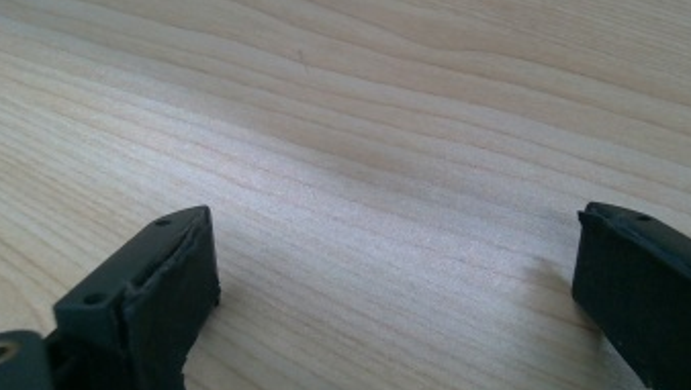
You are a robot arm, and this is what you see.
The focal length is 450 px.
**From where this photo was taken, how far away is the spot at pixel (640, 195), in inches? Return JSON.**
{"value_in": 4.5}

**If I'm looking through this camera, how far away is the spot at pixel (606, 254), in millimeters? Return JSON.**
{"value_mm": 78}

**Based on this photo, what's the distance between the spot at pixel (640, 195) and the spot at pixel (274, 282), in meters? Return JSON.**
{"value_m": 0.097}

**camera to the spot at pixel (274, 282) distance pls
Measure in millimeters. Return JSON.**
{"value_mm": 105}

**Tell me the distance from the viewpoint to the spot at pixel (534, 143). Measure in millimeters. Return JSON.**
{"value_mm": 122}

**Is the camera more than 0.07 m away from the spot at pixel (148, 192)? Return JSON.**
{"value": true}

